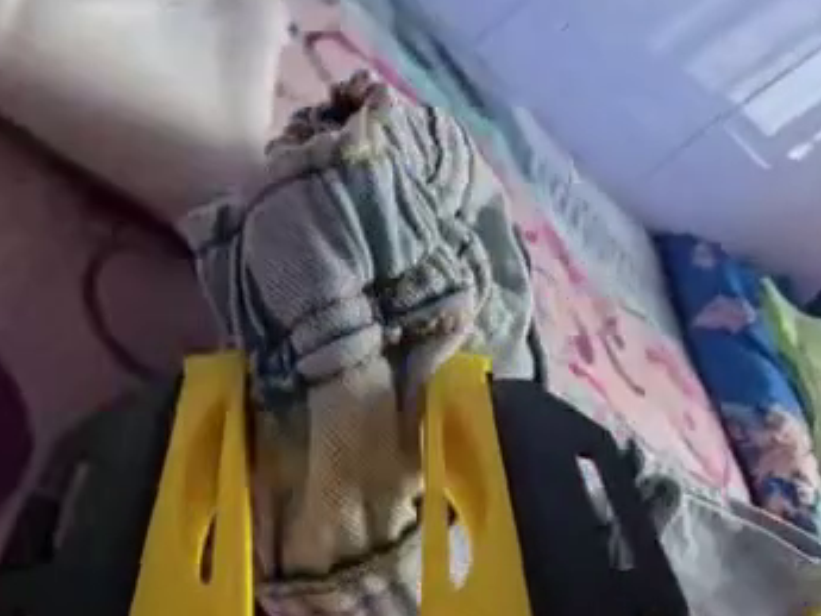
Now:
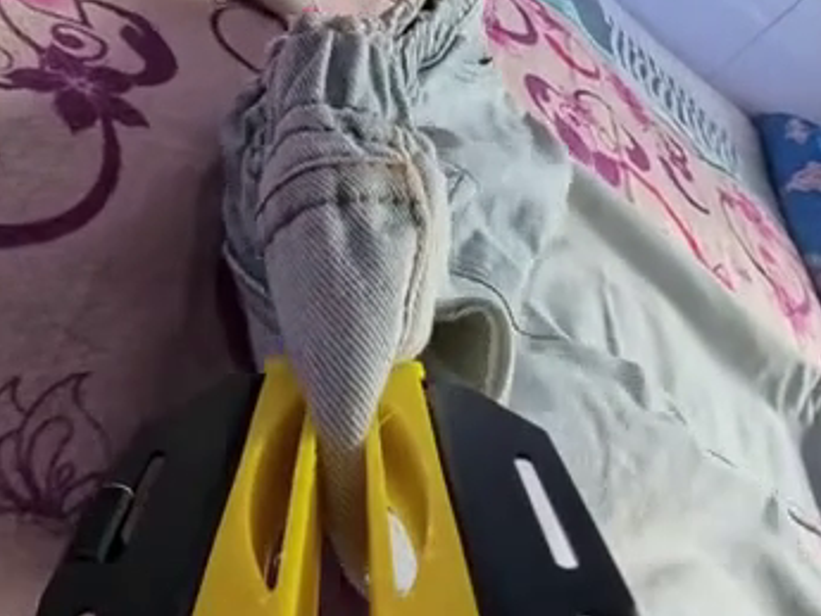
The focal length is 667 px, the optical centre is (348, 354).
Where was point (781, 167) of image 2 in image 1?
[688, 300]
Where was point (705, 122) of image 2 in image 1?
[617, 251]
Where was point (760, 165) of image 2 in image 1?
[666, 296]
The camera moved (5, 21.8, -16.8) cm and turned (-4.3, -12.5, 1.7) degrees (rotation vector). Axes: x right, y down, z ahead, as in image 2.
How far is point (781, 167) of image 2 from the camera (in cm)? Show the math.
Same point in image 1: (688, 300)
Lens distortion: too large to triangulate
Estimated depth ≈ 159.3 cm
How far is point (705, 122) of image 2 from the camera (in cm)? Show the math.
Same point in image 1: (617, 251)
Lens distortion: too large to triangulate
Estimated depth ≈ 153.6 cm
